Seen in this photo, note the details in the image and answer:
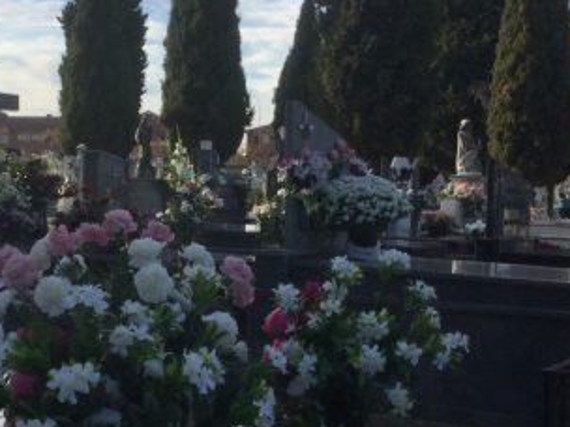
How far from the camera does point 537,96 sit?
86.6ft

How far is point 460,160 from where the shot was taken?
27.5 meters

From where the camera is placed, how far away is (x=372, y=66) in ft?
83.4

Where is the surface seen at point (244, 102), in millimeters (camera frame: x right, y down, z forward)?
(-1559, -4264, 36843)

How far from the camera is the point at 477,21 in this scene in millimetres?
33138

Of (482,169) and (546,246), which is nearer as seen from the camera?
(546,246)

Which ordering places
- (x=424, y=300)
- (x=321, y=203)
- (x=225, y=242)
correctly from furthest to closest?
(x=225, y=242), (x=321, y=203), (x=424, y=300)

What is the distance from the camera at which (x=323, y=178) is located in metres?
9.28

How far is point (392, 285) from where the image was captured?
7725mm

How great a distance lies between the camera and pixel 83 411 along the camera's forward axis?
224cm

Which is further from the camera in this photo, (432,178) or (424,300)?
(432,178)

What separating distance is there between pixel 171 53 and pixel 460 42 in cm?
1087

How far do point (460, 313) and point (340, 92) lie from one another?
62.9ft

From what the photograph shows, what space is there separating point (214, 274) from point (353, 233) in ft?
20.5

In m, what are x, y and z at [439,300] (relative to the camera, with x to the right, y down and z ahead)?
(1.17, 0.67, 7.36)

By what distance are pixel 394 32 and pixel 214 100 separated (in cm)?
1204

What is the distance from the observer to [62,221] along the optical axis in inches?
410

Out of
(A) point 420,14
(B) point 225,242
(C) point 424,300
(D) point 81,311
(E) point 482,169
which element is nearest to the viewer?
(D) point 81,311

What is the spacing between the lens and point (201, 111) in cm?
3598

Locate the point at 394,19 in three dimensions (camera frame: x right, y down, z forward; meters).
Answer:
(2.86, -5.08, 25.46)

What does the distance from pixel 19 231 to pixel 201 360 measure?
834cm

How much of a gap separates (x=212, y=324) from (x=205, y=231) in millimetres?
10033
